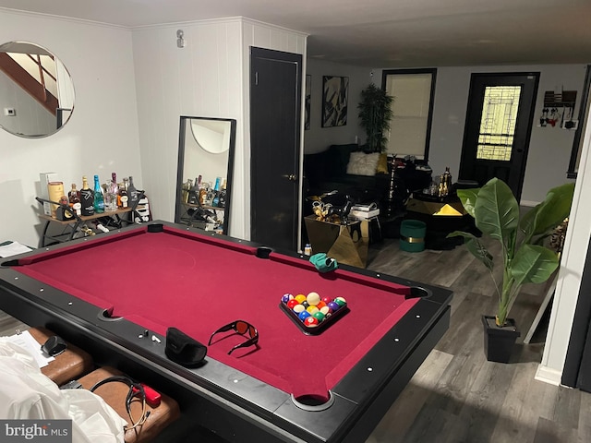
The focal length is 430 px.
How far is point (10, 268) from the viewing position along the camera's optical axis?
2.17 meters

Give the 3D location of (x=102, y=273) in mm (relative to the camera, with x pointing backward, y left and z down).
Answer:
(-2193, 980, 266)

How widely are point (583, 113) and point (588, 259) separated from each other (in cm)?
551

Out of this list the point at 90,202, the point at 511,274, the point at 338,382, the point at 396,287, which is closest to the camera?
the point at 338,382

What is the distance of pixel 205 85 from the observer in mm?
3844

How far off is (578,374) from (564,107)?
5757 mm

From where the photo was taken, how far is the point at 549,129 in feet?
23.2

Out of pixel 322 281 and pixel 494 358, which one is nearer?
pixel 322 281

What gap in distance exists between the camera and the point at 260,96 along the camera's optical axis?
12.7 feet

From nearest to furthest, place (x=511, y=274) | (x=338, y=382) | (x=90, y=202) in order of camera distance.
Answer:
1. (x=338, y=382)
2. (x=511, y=274)
3. (x=90, y=202)

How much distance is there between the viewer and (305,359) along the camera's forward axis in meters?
1.50

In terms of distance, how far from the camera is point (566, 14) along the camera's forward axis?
316 centimetres

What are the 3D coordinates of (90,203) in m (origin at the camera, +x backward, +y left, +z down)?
(-3.76, 1.79, -0.16)

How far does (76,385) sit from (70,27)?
331 centimetres

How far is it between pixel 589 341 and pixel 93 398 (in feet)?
8.59

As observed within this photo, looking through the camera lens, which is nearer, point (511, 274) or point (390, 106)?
point (511, 274)

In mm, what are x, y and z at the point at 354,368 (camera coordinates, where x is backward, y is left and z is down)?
(-1391, -189, 475)

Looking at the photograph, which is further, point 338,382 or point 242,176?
point 242,176

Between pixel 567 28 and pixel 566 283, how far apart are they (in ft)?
8.09

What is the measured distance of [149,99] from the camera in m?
4.29

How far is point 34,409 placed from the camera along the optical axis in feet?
3.76

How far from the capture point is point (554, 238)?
4.26 meters

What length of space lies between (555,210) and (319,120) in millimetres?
4797
